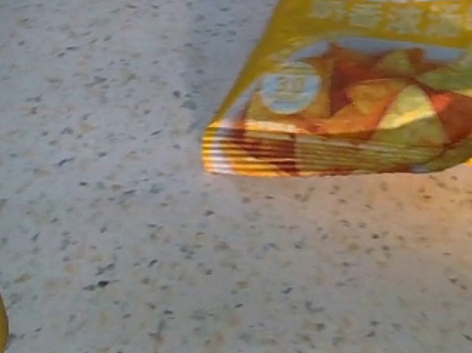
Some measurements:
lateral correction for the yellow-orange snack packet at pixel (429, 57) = Right.
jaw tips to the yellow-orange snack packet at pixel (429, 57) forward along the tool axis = 106 mm.
